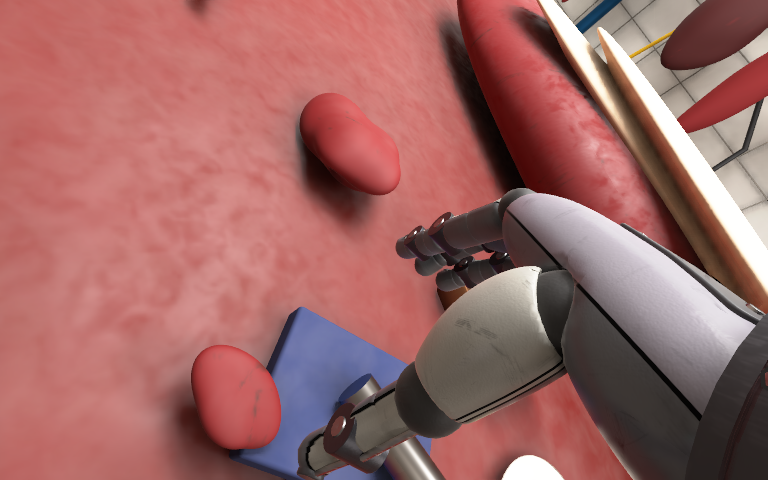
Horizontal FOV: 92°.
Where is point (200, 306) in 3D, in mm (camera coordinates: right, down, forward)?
(-159, 58, 322)

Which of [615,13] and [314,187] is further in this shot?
[615,13]

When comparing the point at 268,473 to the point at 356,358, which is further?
the point at 356,358

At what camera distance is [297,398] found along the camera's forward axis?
30.8cm

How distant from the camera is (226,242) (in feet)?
1.191

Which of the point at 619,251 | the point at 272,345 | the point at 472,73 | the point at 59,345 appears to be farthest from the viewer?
the point at 472,73

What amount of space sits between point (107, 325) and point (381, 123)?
0.486 m

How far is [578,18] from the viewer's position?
2910mm

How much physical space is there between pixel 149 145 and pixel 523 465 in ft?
1.796

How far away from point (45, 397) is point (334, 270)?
257 millimetres

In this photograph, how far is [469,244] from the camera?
140mm

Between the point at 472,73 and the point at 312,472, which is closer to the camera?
the point at 312,472

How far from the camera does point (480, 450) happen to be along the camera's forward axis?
439mm

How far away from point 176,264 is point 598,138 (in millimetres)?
706

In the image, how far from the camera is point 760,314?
58 millimetres

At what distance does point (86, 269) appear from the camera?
0.284 m

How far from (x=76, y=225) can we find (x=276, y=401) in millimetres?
210

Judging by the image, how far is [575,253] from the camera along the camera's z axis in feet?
0.255

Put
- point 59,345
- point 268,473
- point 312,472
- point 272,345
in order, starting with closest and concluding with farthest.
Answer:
point 312,472 < point 59,345 < point 268,473 < point 272,345

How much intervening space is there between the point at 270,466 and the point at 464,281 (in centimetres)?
21.4

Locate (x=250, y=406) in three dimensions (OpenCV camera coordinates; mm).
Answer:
(-95, 119, 265)

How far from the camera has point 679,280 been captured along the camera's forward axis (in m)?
0.063

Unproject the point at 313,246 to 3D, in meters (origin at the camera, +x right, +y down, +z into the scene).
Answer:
(-0.081, 0.007, 0.426)
